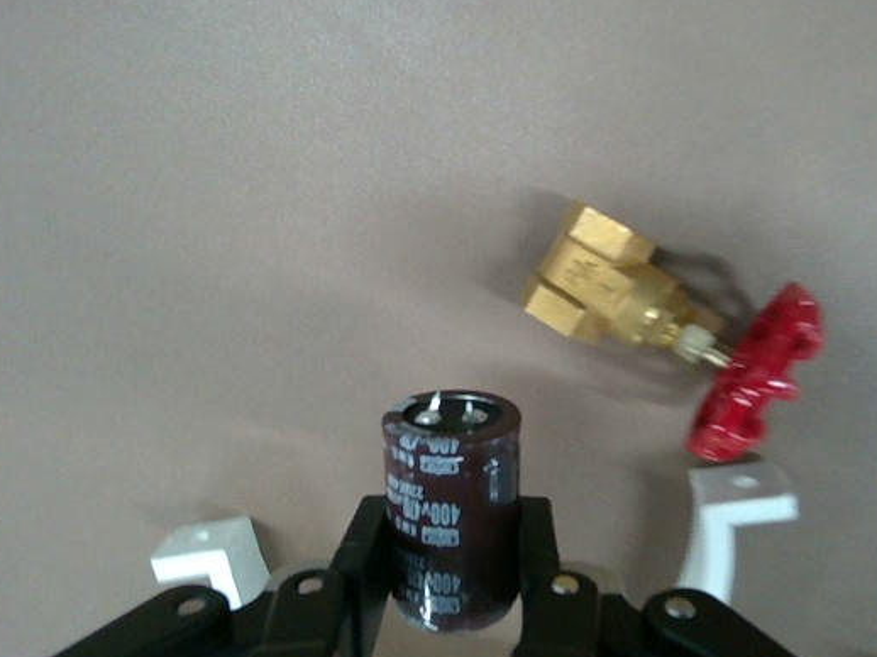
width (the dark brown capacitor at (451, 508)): 2.9 centimeters.
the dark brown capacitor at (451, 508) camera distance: 13.4 centimeters.
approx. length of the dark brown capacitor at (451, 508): 5.2 centimeters.
